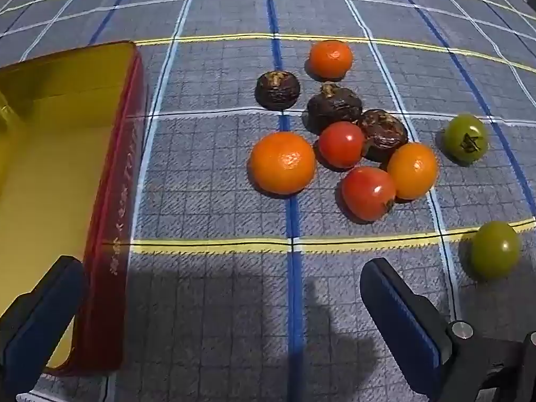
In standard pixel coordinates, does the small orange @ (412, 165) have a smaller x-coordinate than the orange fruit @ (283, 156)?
no
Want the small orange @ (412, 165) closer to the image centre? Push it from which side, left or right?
right
